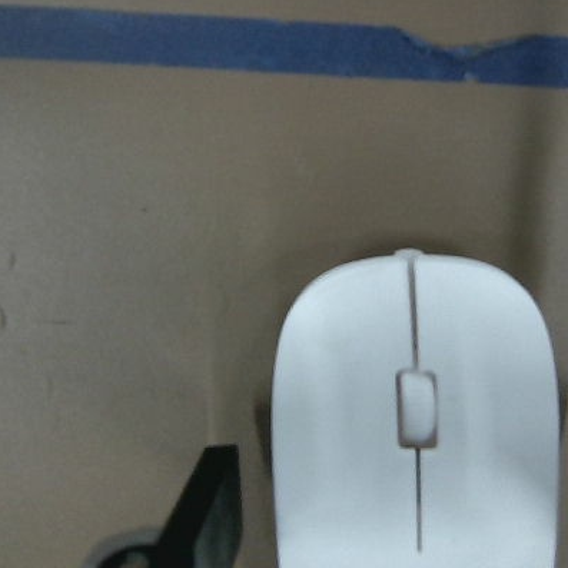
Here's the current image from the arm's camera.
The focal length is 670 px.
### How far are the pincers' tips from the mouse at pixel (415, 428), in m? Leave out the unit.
0.038

